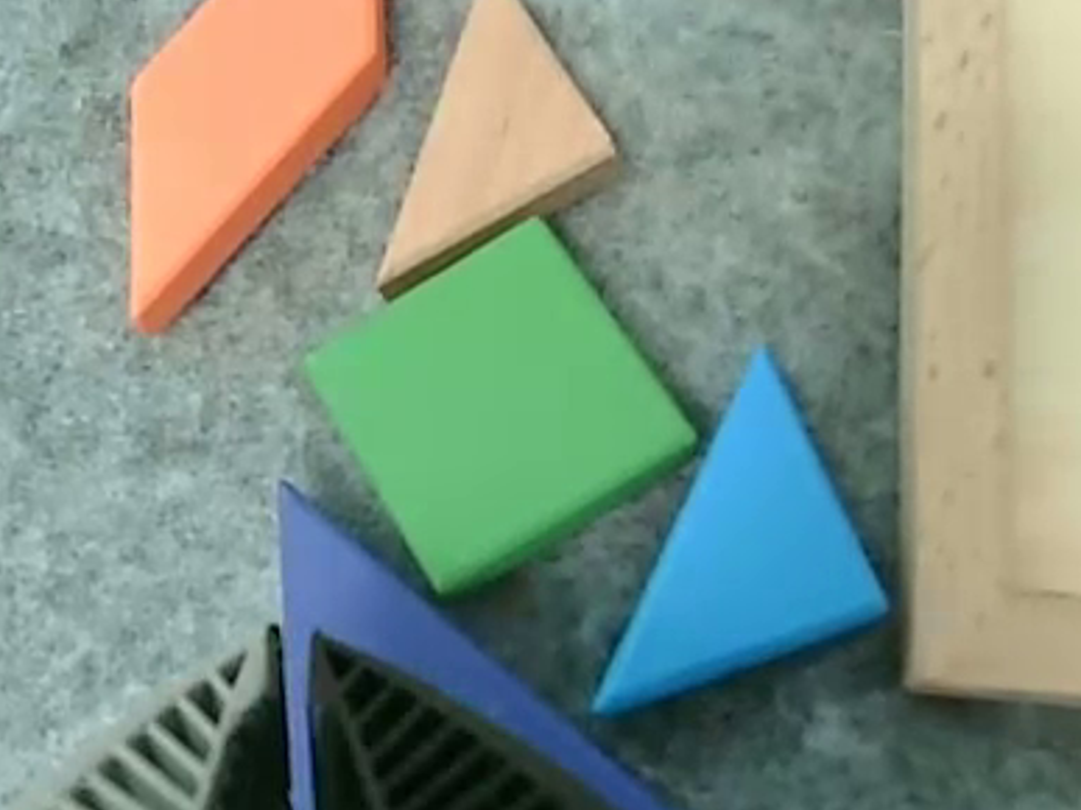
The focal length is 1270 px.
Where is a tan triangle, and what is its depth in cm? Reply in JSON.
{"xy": [495, 135], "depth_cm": 16.2}
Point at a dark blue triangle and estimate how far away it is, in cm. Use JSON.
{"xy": [403, 627], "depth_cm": 13.7}
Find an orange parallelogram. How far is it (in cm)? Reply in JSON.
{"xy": [252, 76], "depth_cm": 17.2}
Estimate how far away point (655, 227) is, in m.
0.165
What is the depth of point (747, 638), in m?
0.135
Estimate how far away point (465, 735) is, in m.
0.106
